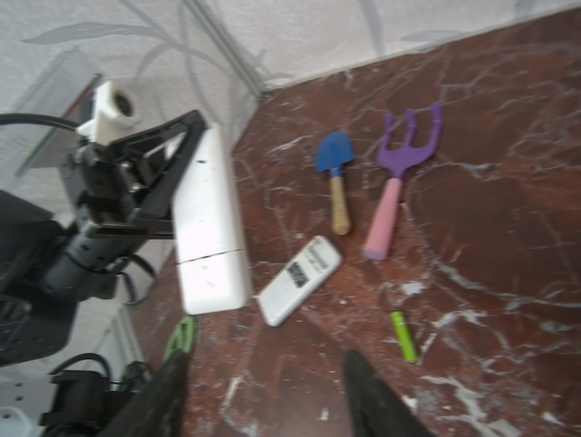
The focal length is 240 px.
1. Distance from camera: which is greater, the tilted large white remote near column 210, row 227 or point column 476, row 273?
Point column 476, row 273
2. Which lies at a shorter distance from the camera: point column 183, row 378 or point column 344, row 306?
Point column 183, row 378
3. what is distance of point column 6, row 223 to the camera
0.161 m
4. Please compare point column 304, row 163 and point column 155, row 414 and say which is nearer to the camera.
Point column 155, row 414
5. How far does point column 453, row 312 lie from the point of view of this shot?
0.255 m
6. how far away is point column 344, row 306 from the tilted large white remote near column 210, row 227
0.210 m
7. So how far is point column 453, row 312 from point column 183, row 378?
0.260 m
